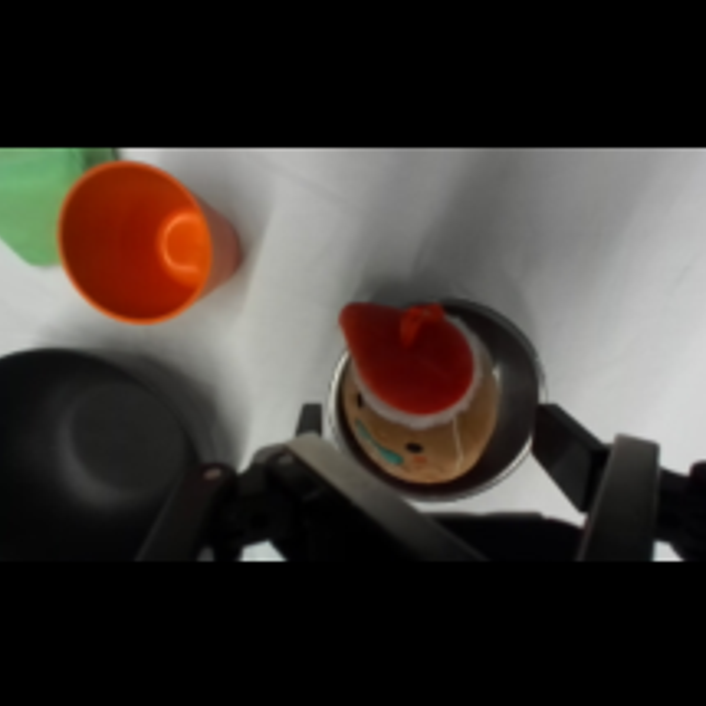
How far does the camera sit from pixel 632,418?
29.2 cm.
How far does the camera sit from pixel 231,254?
24.3 cm.
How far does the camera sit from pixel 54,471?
29.9 cm.
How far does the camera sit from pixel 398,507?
8.2 cm.
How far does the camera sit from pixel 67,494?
30.3 cm.
